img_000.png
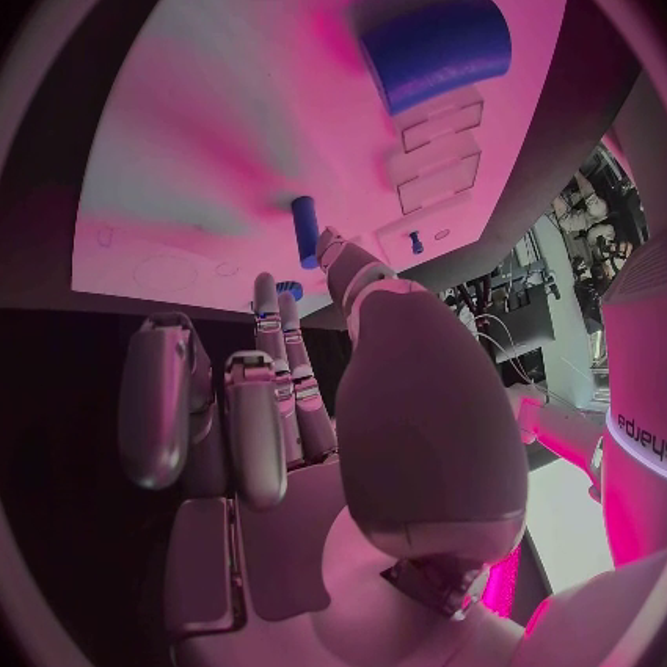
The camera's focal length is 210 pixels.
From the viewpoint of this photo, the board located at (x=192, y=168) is 9 cm away.
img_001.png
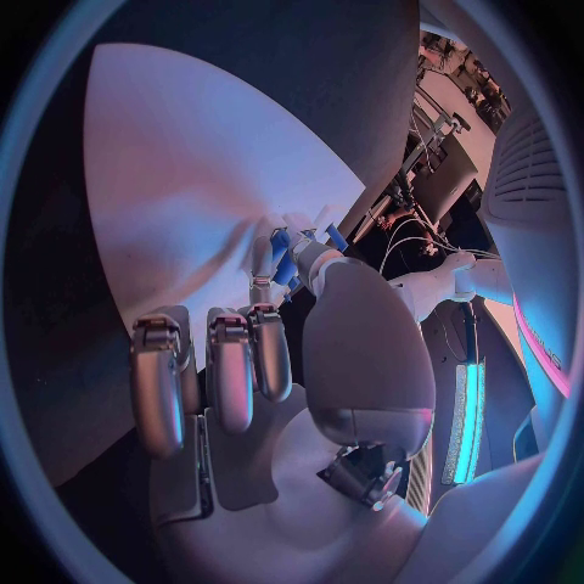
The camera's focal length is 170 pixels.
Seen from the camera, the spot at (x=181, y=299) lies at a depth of 12 cm.
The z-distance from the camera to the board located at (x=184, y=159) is 5 cm.
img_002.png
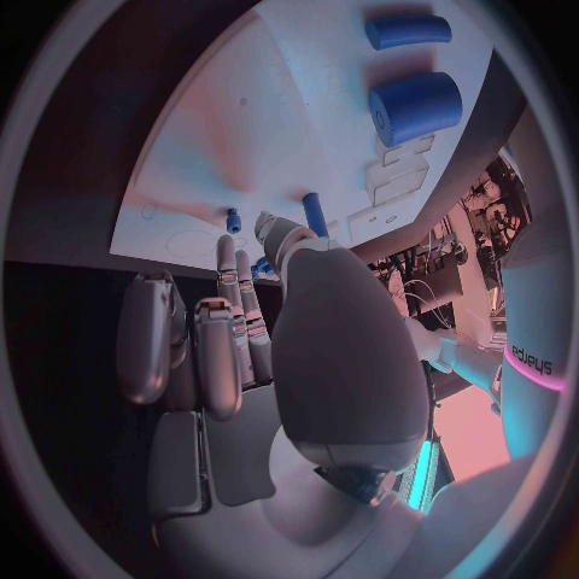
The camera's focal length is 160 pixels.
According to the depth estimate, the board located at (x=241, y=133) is 9 cm from the camera.
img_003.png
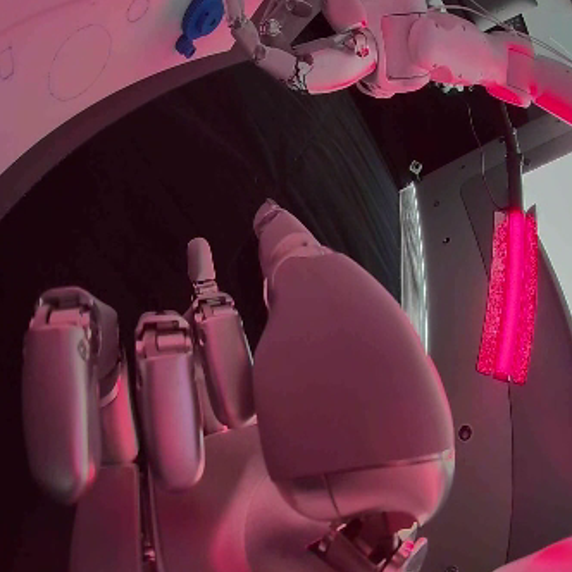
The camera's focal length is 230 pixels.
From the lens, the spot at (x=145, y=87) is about 24 cm away.
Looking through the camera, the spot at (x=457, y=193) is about 211 cm away.
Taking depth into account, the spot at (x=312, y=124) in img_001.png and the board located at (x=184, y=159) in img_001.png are 8 cm apart.
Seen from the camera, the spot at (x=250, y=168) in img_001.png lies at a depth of 8 cm.
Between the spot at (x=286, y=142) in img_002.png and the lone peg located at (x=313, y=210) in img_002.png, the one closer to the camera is the spot at (x=286, y=142) in img_002.png.
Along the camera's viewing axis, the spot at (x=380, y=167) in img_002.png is 13 cm out.
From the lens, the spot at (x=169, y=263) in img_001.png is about 8 cm away.
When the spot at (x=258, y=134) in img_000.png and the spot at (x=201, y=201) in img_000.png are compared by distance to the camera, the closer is the spot at (x=258, y=134) in img_000.png.
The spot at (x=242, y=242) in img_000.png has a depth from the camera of 18 cm.
